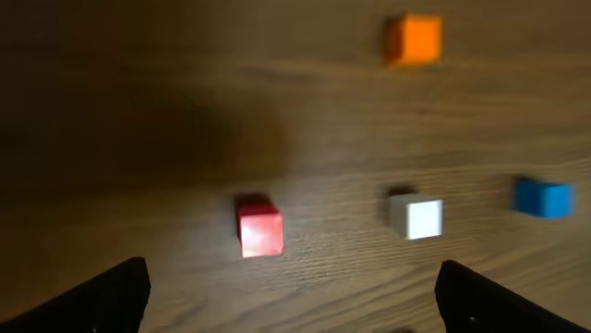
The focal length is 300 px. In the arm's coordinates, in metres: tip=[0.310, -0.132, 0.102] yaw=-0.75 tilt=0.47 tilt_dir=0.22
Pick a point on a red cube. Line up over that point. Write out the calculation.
Red cube: pixel (260, 227)
Spot straight below the gripper: (259, 215)
Gap right in the image ≈ 0.000 m
Gap up in the image ≈ -0.006 m
Image right, in the arm's axes = (cos(yaw), sin(yaw)) = (cos(-0.75), sin(-0.75)) = (0.732, -0.682)
Image up, in the arm's axes = (-sin(yaw), cos(yaw)) = (0.682, 0.732)
Move = gap right * image right + gap up * image up = 0.000 * (0.732, -0.682) + (-0.006) * (0.682, 0.732) = (-0.004, -0.004) m
Target = tip + move = (0.310, -0.132) + (-0.004, -0.004) = (0.306, -0.136) m
Distance to move = sqrt((-0.004)^2 + (-0.004)^2) = 0.006 m
Lined up already (within 0.02 m)? 0.006 < 0.02, so yes
